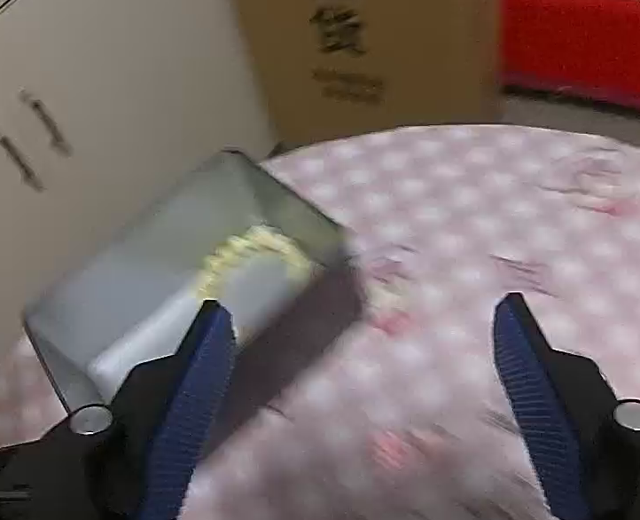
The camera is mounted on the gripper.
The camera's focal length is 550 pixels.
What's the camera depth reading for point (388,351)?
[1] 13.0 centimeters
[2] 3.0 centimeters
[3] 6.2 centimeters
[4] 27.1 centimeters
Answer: 4
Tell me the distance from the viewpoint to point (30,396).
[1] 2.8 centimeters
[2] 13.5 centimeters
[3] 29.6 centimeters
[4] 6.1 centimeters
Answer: 3
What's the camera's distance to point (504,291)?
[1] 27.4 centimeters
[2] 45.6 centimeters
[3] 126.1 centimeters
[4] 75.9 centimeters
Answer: 1
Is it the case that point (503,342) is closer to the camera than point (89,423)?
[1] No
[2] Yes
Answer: 1
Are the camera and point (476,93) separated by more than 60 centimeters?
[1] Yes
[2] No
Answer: 1
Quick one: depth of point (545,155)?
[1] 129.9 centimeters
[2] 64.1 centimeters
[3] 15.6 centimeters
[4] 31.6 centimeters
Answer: 4
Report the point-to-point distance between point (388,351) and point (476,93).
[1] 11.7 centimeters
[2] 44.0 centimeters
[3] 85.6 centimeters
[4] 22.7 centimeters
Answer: 3
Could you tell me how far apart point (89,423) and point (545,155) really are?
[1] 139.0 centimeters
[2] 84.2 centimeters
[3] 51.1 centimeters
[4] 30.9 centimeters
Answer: 4
